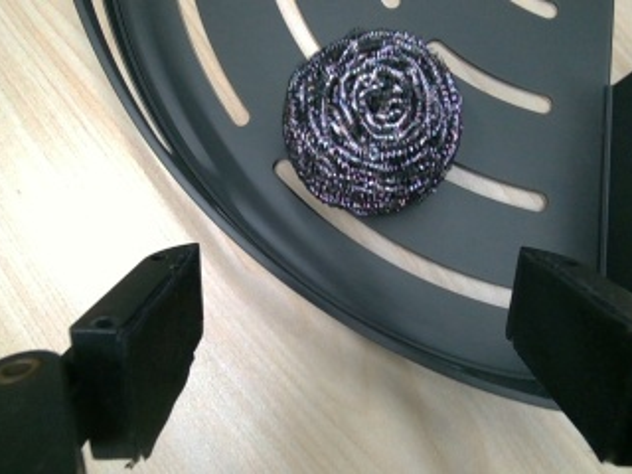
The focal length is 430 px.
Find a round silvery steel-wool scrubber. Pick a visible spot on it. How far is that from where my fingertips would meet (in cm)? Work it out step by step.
Where the fingertips would meet: pixel (347, 261), depth ≈ 11.2 cm
Round silvery steel-wool scrubber: pixel (374, 101), depth ≈ 13.8 cm
Forward = object depth − fingertip depth = 13.8 − 11.2 = 2.6 cm
Right of the fingertips ≈ 1.1 cm
Down from the fingertips ≈ -5.0 cm
Straight-line distance = √(forward² + right² + down²) = √(2.6² + 1.1² + (-5.0)²) = 5.7 cm
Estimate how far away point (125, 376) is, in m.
0.057
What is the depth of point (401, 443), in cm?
16.7
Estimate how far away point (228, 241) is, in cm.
17.6
